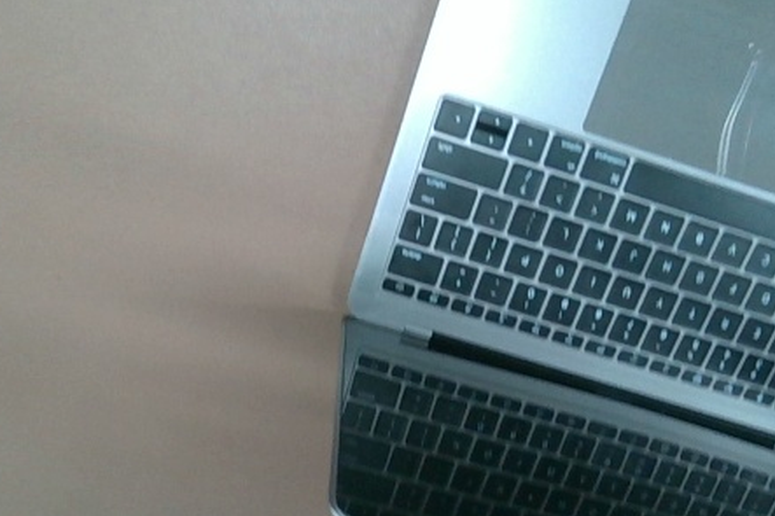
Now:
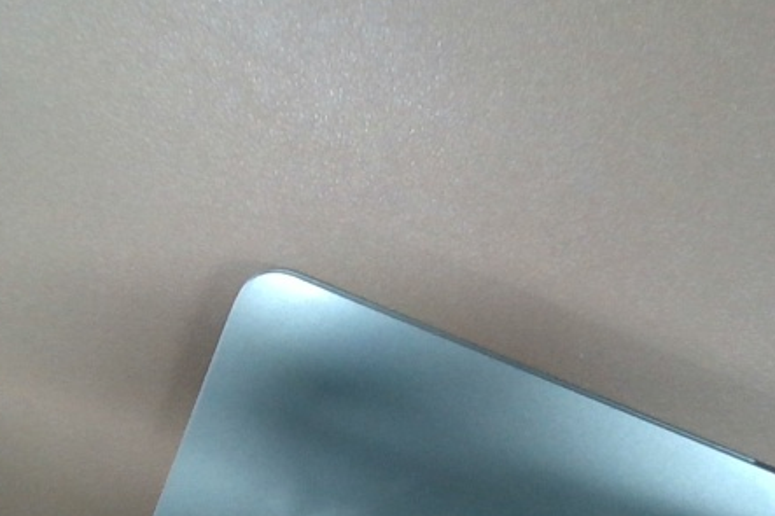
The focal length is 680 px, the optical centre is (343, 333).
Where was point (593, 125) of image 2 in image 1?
out of view
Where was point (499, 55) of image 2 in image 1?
out of view
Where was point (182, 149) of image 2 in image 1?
out of view
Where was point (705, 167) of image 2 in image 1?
out of view
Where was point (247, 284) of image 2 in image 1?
out of view
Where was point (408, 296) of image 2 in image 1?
out of view
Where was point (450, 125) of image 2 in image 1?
out of view
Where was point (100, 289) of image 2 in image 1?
out of view
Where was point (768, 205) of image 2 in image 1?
out of view
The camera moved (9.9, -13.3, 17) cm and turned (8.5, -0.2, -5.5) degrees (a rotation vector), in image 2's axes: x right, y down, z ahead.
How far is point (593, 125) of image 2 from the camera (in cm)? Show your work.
Same point in image 1: out of view, so can't triangulate
Depth by eye ≈ 15.1 cm
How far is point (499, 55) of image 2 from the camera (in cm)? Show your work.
Same point in image 1: out of view, so can't triangulate
Depth by eye ≈ 14.9 cm
